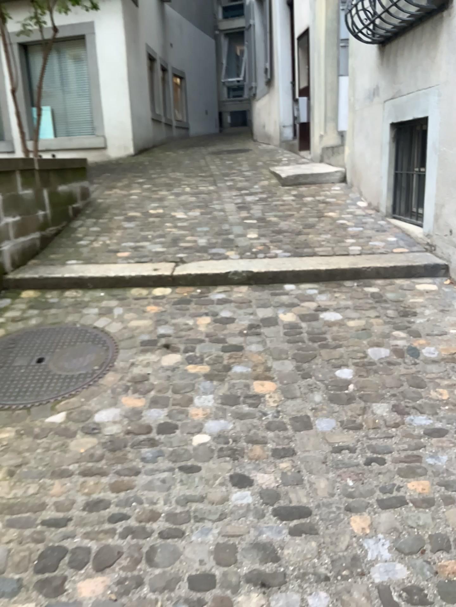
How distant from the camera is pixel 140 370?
238 cm

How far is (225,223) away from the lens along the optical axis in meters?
4.20

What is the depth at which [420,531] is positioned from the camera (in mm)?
1581

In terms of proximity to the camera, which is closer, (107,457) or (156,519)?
(156,519)

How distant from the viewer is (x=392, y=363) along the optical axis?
2.38 metres

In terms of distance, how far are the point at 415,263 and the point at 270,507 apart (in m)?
2.12

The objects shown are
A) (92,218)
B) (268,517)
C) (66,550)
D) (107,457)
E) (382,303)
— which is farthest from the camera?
(92,218)

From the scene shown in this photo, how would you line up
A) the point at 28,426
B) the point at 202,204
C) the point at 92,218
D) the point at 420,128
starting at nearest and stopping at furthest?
the point at 28,426 < the point at 420,128 < the point at 92,218 < the point at 202,204

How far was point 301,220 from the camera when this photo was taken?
4223 mm

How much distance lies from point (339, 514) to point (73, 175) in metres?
3.53

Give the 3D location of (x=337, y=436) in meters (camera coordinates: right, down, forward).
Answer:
(0.43, 0.54, 1.97)

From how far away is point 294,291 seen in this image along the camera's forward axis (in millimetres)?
3098

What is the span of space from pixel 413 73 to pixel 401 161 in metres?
0.62

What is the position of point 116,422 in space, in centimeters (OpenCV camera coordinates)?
(-45, 51, 206)

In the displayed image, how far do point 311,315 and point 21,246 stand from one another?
1980mm

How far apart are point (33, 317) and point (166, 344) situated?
34.0 inches

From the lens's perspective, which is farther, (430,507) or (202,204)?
(202,204)

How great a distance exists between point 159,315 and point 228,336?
453 mm

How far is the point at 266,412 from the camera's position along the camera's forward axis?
6.91 feet

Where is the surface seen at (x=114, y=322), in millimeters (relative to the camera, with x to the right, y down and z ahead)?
(-622, 141, 2799)

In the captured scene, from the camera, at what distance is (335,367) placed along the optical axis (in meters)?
2.37

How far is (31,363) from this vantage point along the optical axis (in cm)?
248

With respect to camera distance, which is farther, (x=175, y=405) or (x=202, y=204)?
(x=202, y=204)
